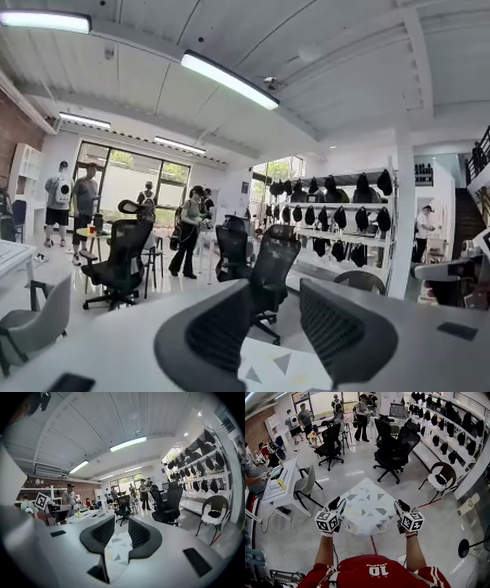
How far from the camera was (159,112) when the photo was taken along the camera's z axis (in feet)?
9.555

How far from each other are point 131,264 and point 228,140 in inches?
128.51

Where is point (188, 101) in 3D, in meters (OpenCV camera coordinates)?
(-0.978, -1.569, 2.533)

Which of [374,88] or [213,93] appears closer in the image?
[374,88]

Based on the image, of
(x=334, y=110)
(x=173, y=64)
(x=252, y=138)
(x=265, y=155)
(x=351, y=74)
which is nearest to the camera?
(x=351, y=74)

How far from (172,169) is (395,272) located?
5.170 m

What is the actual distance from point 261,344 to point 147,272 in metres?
1.881

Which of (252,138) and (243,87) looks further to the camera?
(252,138)

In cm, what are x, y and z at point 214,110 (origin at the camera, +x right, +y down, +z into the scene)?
(-56.0, -149.4, 271.7)

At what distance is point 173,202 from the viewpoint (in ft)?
14.603

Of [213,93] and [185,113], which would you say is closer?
[213,93]

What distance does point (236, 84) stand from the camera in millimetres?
1571

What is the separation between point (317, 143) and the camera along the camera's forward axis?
9.416 feet

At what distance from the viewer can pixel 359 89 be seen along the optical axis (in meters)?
1.556

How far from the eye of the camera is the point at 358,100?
174.7cm

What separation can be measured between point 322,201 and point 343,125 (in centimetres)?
144.9

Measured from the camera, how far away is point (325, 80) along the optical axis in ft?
5.332

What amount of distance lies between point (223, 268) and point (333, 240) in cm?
138.6

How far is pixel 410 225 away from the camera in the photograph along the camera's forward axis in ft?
4.627

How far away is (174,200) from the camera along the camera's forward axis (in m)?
4.464

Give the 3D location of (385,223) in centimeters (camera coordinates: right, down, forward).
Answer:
(143.2, 27.8, 130.6)

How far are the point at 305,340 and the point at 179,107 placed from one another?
3770mm

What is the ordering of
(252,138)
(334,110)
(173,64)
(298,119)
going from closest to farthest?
1. (173,64)
2. (334,110)
3. (298,119)
4. (252,138)
